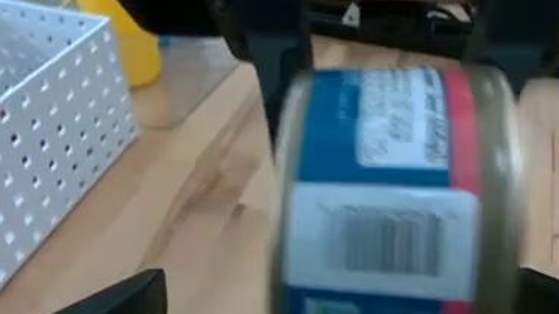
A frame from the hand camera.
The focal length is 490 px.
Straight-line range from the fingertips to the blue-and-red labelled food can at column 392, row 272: 2.5 centimeters.
